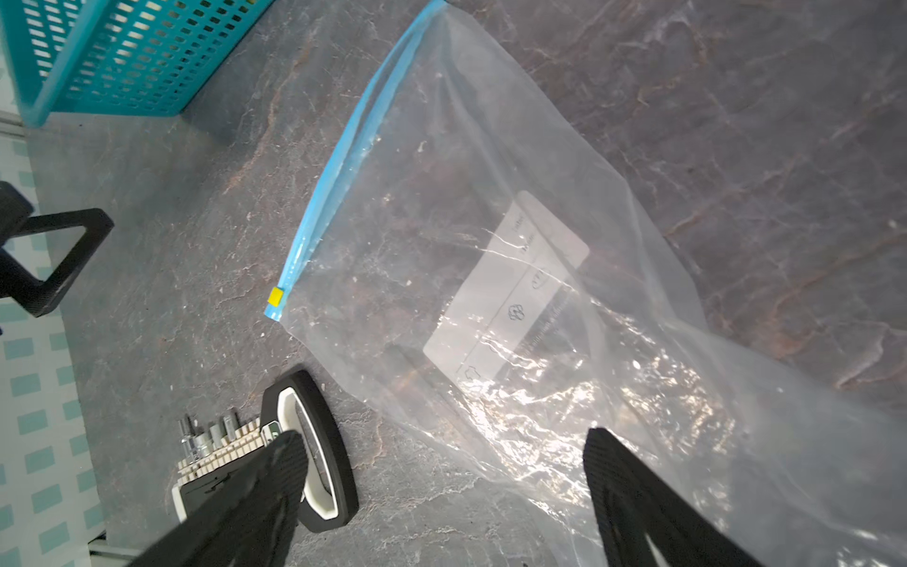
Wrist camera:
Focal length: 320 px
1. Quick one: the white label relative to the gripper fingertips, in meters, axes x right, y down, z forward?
0.049, -0.047, 0.115
